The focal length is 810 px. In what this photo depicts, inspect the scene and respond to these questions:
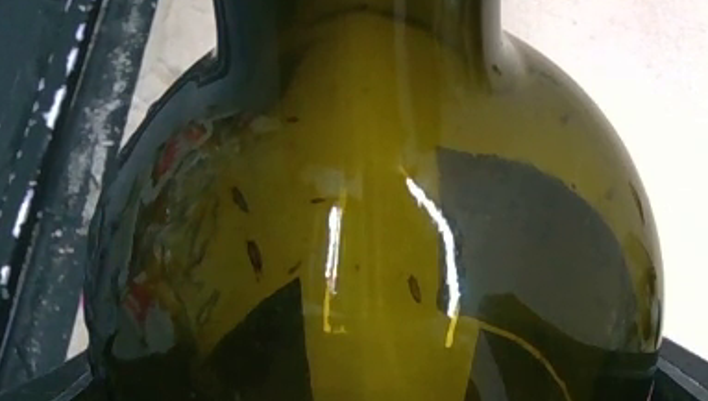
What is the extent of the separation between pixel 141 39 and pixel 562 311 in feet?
0.951

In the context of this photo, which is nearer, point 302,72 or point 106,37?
point 302,72

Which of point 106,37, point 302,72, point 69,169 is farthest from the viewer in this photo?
point 106,37

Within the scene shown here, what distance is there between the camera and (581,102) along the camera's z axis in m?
0.096

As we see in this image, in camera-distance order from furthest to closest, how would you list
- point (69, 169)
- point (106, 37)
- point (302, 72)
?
1. point (106, 37)
2. point (69, 169)
3. point (302, 72)

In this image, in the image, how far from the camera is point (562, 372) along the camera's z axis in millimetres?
89

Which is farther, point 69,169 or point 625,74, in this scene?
point 625,74

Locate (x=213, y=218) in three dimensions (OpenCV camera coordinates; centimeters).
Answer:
(-1.5, 0.2, 8.8)

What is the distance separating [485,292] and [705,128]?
289mm

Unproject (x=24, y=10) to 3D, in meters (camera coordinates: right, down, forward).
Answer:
(-0.139, -0.081, 0.341)

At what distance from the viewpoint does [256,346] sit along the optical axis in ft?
0.283

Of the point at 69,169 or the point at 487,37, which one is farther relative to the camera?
the point at 69,169

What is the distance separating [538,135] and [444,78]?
0.014m

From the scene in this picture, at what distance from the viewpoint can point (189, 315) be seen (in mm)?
89

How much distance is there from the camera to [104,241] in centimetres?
10.1

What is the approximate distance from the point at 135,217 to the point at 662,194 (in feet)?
0.895

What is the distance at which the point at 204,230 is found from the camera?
0.290 feet

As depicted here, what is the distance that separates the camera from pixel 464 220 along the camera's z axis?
3.30 inches

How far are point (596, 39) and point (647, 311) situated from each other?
277 mm

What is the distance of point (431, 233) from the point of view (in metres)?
0.083

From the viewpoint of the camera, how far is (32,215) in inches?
12.12

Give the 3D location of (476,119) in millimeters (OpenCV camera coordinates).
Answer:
(13, -9, 85)

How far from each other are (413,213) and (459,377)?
0.059 feet
